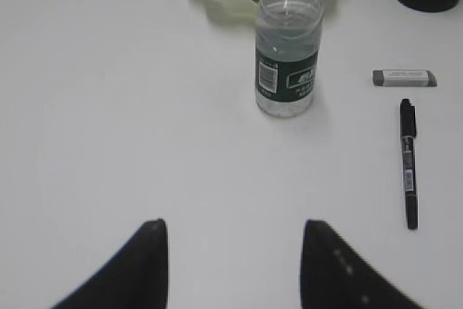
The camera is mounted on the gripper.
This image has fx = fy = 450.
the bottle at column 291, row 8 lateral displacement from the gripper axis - 0.05 metres to the right
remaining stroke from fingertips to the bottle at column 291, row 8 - 0.28 metres
